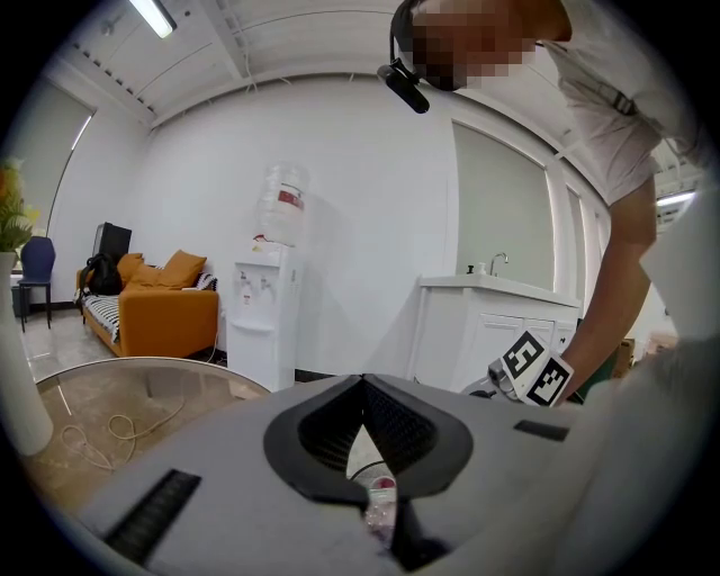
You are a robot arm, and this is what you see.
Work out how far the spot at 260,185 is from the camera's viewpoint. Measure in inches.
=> Roughly 42.0 inches.
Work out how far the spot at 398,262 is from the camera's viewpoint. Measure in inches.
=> Roughly 42.8 inches.
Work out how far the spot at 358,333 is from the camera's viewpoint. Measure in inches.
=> Roughly 42.5 inches.
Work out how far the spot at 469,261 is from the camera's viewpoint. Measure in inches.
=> Roughly 47.0 inches.
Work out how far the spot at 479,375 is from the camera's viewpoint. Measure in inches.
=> Roughly 23.4 inches.
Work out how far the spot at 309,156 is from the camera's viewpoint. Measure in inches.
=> Roughly 42.3 inches.
